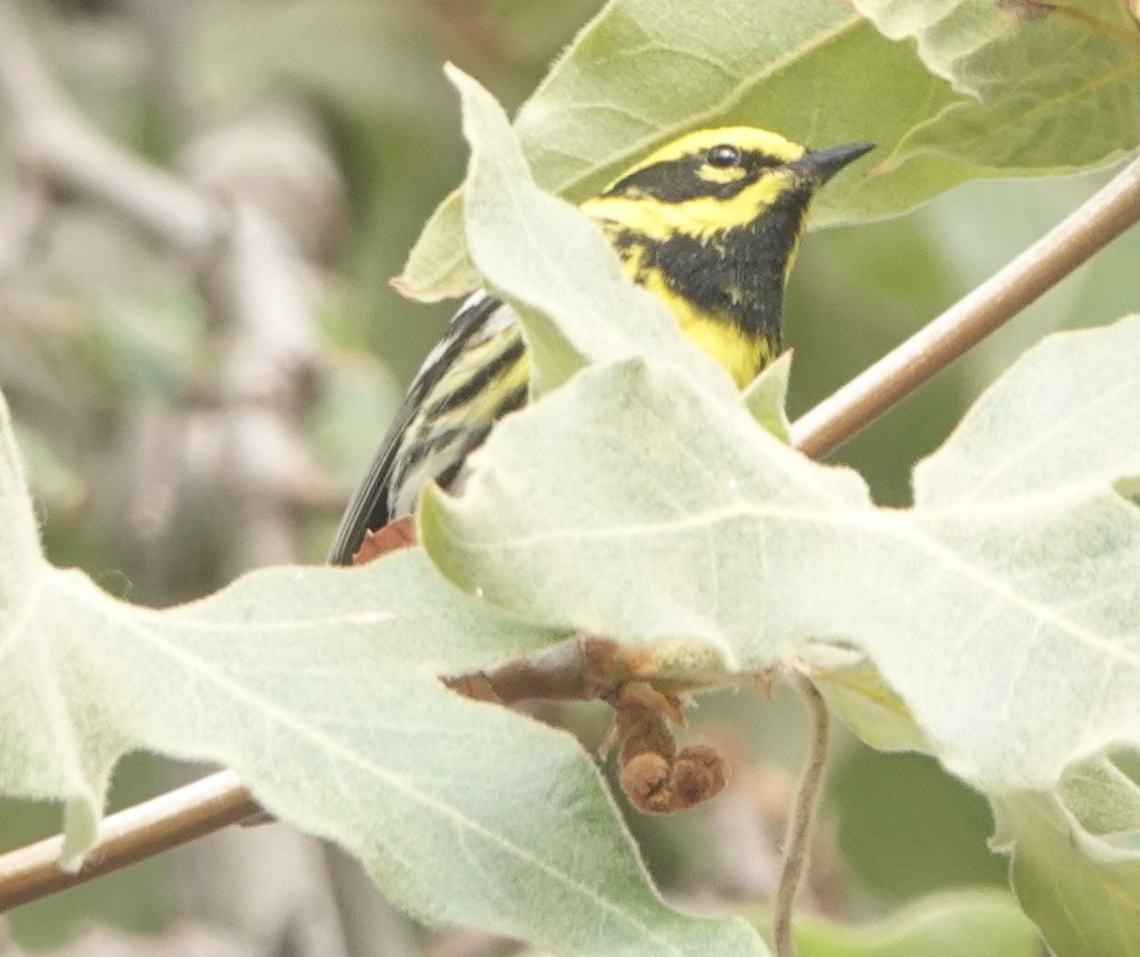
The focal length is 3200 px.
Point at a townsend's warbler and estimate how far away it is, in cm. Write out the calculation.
Pixel: (662, 245)
Opposite edges: (330, 556), (872, 145)
Apparent size = √((872 - 330)² + (556 - 145)²) = 680 px
Physical size ≈ 8.8 cm
Depth = focal length × physical size / apparent size = 3200 × 8.8 / 680 = 41.4 cm
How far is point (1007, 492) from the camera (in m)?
0.251
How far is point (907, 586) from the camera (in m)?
0.244
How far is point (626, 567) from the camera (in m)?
0.238
